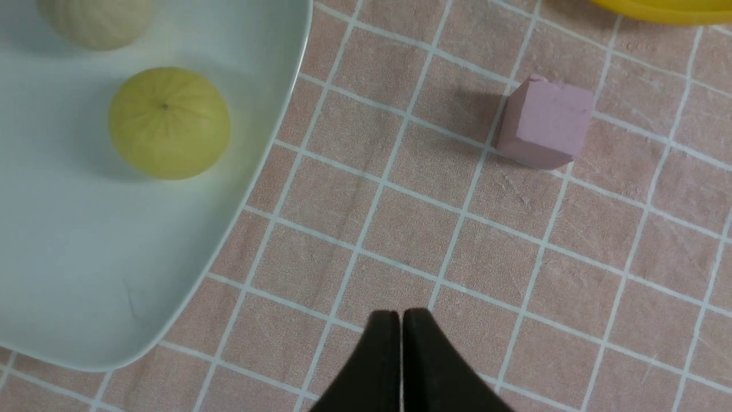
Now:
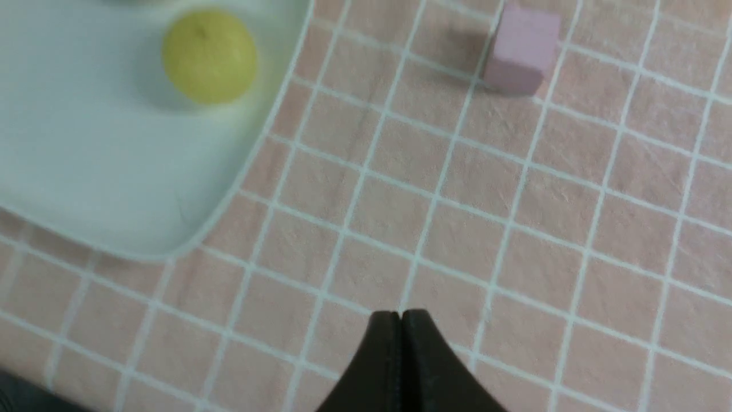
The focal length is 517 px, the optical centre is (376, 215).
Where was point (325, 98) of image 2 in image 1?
[312, 165]
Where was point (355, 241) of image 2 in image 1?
[344, 331]
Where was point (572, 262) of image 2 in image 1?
[588, 356]
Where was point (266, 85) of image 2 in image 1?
[240, 149]
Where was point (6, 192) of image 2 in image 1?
out of view
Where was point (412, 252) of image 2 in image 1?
hidden
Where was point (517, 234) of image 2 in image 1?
[530, 324]
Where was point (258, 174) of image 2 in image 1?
[231, 254]
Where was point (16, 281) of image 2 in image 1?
out of view
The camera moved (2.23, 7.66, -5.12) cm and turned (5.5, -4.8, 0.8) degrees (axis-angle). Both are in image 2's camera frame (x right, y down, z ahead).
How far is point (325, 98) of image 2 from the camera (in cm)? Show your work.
Same point in image 1: (312, 165)
Lens distortion: small
Corrected for the turn = (312, 165) rotated by (-5.5, 4.8, -0.8) degrees = (356, 216)
Shift in y = 216 − 98 = 118 px
Pixels from centre = 216 − 215 = 1 px
Depth = (focal length × move down − pixels from centre × move ahead) ÷ shift = (517 × 7.66 − 1 × (-5.12)) ÷ 118 = (3960.22 − (-5.12)) ÷ 118 = 3965.34 ÷ 118 = 33.6 cm
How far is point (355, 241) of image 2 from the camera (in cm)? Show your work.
Same point in image 1: (344, 331)
Lens distortion: small
Corrected for the turn = (344, 331) rotated by (-5.5, 4.8, -0.8) degrees = (389, 384)
Shift in y = 384 − 241 = 143 px
Pixels from centre = 384 − 215 = 169 px
Depth = (focal length × move down − pixels from centre × move ahead) ÷ shift = (517 × 7.66 − 169 × (-5.12)) ÷ 143 = (3960.22 − (-865.28)) ÷ 143 = 4825.5 ÷ 143 = 33.7 cm
